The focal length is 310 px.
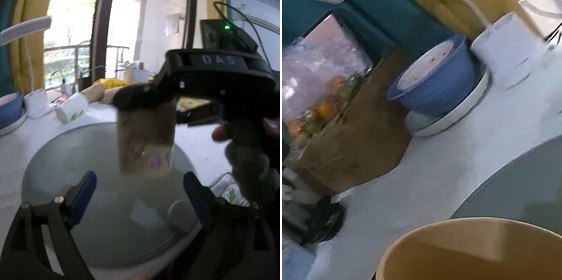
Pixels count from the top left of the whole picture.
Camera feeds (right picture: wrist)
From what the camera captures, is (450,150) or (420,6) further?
(420,6)

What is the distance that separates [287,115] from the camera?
0.649 meters

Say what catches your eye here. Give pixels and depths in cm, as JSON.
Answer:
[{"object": "white lamp", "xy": [505, 51], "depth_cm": 46.4}, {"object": "blue bowl", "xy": [435, 79], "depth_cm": 46.1}]

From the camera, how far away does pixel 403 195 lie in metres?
0.450

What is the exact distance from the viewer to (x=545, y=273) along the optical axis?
0.098 metres

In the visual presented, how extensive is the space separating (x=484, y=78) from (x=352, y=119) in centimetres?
21.9

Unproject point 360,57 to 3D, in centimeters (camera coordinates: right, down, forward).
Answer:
(-12.5, -16.2, 59.6)

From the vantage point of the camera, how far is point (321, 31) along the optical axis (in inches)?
24.04

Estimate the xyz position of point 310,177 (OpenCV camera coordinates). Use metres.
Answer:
(-0.237, 0.071, 0.622)

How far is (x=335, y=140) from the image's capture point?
520mm

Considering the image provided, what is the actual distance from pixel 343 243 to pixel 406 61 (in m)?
0.375

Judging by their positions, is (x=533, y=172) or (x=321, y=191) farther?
(x=321, y=191)

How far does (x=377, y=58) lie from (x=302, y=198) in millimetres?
317

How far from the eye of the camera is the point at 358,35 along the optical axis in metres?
0.636

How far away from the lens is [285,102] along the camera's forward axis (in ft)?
2.109

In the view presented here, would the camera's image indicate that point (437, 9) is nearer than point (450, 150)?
No

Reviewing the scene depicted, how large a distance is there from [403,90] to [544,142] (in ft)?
0.911

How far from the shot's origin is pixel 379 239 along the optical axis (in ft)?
1.357
